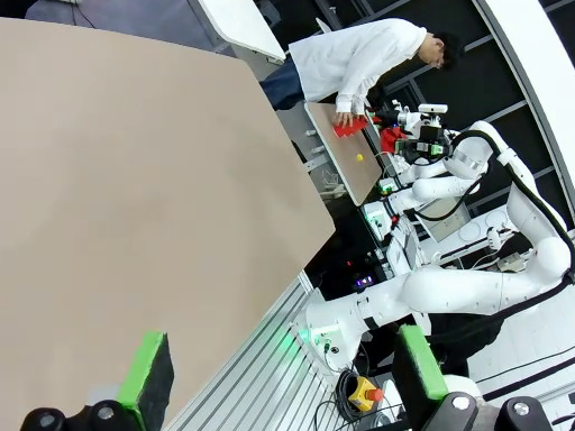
How far away from the viewer does the spot at pixel 19,208 sit?
Answer: approx. 37.5 cm
Along the optical axis, what's the offset from the spot at pixel 554,73 to the spot at pixel 329,2?
Answer: approx. 48.5 cm
Which is nearest the camera out of the spot at pixel 90,106 and the spot at pixel 330,402?
Answer: the spot at pixel 90,106
How far would I have to move to get from the spot at pixel 330,402 to the spot at pixel 203,134 in a straight line?
Answer: approx. 76.7 cm
Depth of the spot at pixel 203,134 from the viewer?
Answer: approx. 78.9 cm
